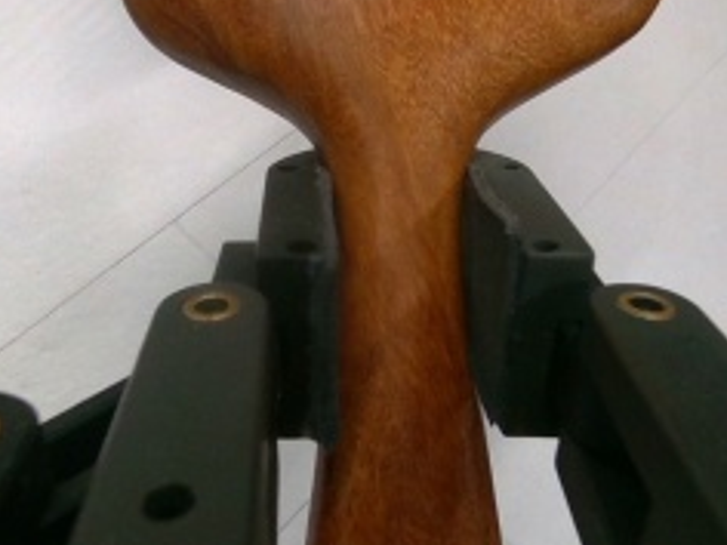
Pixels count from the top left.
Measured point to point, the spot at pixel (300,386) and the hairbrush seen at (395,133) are 1.4 inches apart.
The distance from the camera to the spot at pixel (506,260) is 3.2 inches.
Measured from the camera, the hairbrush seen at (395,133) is 3.6 inches away.
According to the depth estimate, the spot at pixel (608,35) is 3.7 inches from the camera.
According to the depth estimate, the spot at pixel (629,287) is 3.2 inches from the camera.
